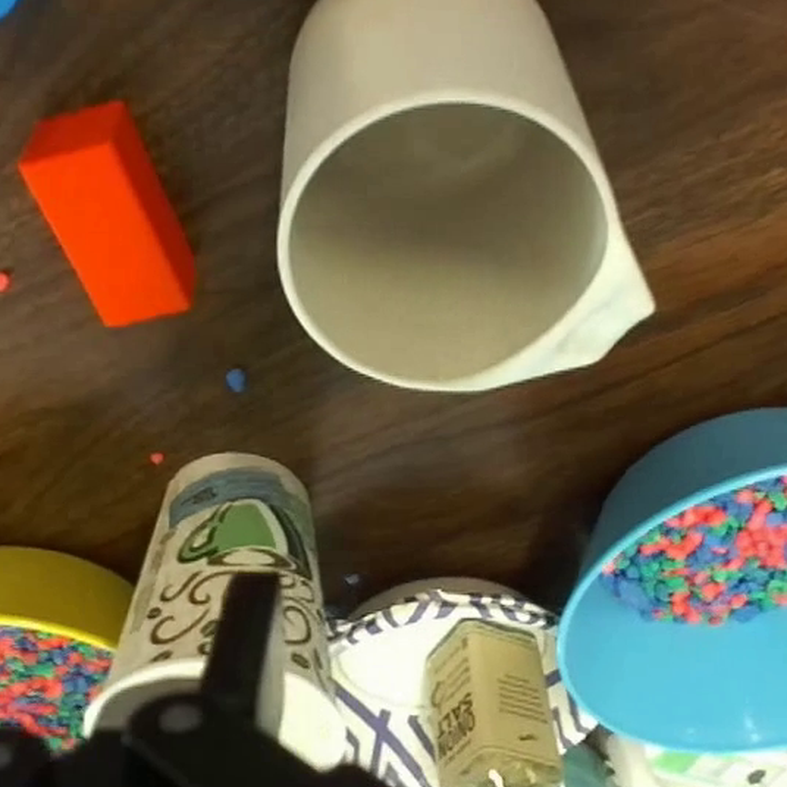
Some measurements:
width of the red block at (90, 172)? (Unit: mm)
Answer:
37 millimetres
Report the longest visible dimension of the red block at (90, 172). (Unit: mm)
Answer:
65 millimetres
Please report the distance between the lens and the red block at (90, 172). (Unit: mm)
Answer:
314 millimetres
